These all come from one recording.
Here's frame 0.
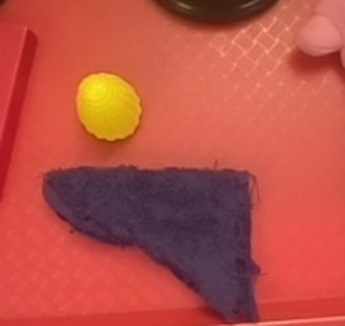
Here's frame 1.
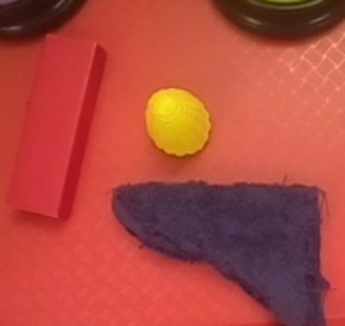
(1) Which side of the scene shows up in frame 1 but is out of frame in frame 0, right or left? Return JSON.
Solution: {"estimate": "left"}
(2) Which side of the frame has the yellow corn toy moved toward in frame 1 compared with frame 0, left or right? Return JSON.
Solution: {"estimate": "right"}
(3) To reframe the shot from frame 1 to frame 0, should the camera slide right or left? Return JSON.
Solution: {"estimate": "right"}
